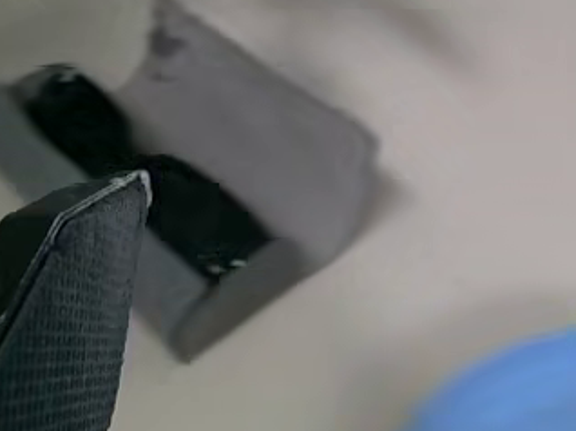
I need to know if pixel (392, 98) is closer than 0.2 meters to the camera.
Answer: no
Does pixel (53, 249) or pixel (13, 98) sit farther from the camera?
Answer: pixel (13, 98)
So how far away from us is pixel (9, 319) in this picture?
Answer: 0.066 meters
How far does pixel (64, 239) lie from the point of view of this shot?
Answer: 0.076 meters
Of pixel (223, 330) and pixel (296, 37), which lies nearer to the camera?
Answer: pixel (223, 330)
